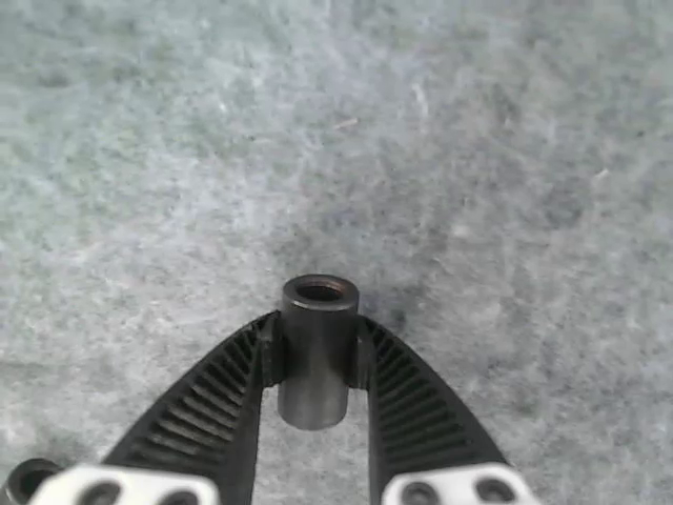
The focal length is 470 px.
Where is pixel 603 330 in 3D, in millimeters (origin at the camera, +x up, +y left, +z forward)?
(-21, -69, 128)

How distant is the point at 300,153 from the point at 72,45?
5.8 centimetres

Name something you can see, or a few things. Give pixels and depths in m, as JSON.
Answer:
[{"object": "dark sleeve", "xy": [317, 359], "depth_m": 0.111}]

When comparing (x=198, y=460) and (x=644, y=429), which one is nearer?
(x=198, y=460)

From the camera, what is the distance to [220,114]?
4.52 inches

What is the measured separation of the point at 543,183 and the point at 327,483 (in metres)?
0.10

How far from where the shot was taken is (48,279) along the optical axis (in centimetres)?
12.5

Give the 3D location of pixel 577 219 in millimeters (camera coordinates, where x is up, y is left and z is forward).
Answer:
(9, -58, 121)

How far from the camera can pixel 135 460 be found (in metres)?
0.08

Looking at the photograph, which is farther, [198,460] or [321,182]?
[321,182]

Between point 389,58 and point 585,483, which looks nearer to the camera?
point 389,58

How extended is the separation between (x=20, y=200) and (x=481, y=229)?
117mm

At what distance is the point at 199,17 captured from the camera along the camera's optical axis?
11.0 centimetres

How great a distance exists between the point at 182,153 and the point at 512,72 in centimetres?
8.2

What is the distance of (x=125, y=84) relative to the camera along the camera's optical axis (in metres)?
0.11

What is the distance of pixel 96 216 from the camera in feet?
0.40

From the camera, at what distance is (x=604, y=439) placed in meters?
0.14

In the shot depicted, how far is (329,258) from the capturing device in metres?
0.12
